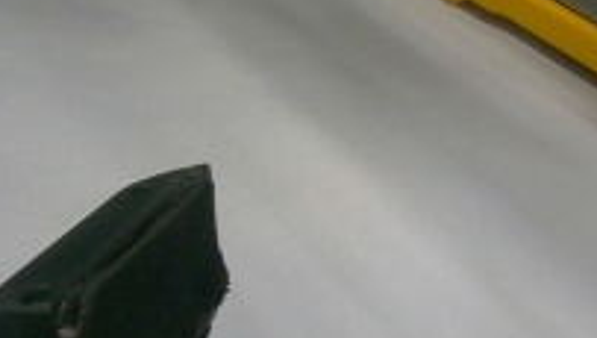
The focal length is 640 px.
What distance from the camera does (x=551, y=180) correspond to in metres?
0.23

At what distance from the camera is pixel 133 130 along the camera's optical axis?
0.773 ft

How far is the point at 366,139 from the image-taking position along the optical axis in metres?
0.24

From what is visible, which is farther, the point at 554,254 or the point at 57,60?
the point at 57,60

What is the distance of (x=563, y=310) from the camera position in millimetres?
186

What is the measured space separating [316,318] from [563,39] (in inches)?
7.48

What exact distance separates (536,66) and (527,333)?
0.517ft

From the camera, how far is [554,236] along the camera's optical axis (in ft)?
0.69

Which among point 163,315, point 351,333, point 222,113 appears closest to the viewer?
point 163,315

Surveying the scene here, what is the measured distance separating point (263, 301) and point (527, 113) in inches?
5.76

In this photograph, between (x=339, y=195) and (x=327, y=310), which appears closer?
(x=327, y=310)

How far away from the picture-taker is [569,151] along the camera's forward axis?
0.25m

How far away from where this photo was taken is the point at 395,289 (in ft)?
0.62

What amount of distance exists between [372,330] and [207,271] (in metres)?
0.10

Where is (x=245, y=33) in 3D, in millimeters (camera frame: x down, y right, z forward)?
(-60, -22, 291)

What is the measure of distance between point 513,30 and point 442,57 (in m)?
0.06

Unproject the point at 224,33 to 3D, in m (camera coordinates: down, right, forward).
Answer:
(-0.059, -0.030, 0.289)

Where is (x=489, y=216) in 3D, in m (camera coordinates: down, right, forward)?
(0.016, 0.066, 0.215)

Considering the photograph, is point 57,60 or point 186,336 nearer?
point 186,336

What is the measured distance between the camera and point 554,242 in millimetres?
207

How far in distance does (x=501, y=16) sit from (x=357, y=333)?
8.52 inches

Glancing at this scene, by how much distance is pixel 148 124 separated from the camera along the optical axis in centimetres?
23.9

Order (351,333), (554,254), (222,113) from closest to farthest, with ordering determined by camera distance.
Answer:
1. (351,333)
2. (554,254)
3. (222,113)
